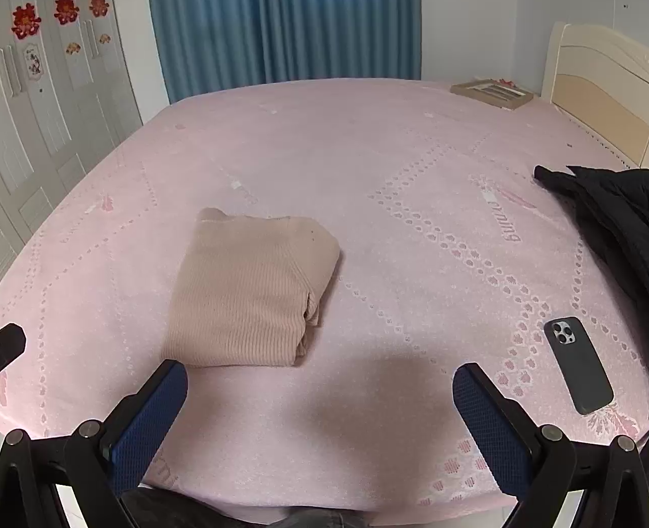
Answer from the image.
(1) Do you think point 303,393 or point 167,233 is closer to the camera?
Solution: Point 303,393.
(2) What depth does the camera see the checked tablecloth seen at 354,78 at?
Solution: No checked tablecloth visible.
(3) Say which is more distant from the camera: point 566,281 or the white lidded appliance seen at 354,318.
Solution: No white lidded appliance in view.
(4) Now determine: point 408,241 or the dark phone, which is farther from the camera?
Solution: Point 408,241.
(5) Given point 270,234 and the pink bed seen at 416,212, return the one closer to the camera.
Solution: Point 270,234.
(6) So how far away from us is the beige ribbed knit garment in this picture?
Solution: 14.4 inches.
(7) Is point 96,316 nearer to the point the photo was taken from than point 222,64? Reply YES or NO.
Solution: YES.
